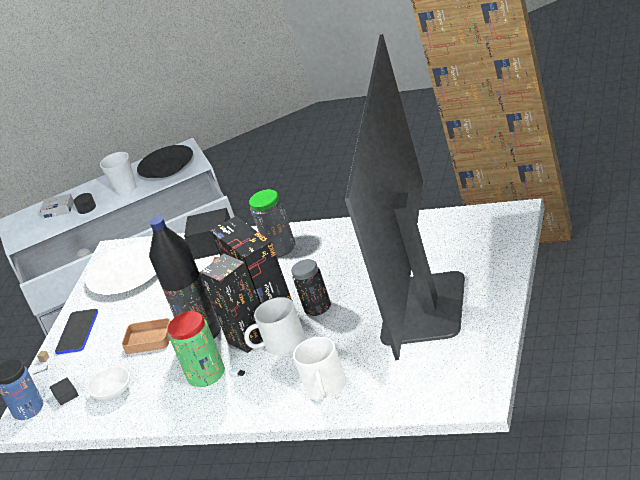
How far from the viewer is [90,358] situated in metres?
3.143

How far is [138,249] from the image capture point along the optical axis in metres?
3.439

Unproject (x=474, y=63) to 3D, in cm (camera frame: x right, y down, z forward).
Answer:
(45.0, -51.4, 406.9)

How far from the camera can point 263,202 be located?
3197 mm

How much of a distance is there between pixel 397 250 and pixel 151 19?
2666 mm

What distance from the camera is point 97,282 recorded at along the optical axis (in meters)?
3.373

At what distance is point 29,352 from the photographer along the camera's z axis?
4.685 meters

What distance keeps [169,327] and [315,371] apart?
13.46 inches

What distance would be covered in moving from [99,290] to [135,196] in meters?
0.837

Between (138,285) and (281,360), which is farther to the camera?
(138,285)

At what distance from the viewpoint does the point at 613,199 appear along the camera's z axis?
177.07 inches

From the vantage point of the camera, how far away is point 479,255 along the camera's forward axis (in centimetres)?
306.4

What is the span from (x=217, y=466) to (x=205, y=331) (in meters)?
1.169

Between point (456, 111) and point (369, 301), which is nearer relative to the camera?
point (369, 301)

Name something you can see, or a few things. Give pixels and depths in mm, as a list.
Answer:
- bowl (109,383): 3039 mm
- mug (277,327): 2921 mm

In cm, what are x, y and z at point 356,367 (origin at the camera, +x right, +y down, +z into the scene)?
(7.5, 26.1, 286.5)

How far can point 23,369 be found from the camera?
2.980 metres

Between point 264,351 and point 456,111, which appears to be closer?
point 264,351
